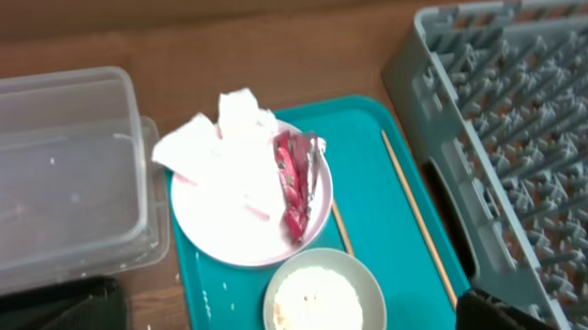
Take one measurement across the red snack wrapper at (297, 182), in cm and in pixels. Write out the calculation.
Real size ≈ 12.8 cm
Edge pixels: (297, 134), (297, 242)
Apparent size = 242 - 134 = 108 px
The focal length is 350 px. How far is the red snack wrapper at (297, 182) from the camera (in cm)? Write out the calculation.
Depth = focal length × real size / apparent size = 350 × 12.8 / 108 = 41.5 cm
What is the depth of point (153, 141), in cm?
43.0
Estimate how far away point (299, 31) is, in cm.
53.5
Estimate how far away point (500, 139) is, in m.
0.469
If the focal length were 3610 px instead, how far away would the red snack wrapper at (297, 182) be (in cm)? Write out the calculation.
Depth = focal length × real size / apparent size = 3610 × 12.8 / 108 = 427.9 cm
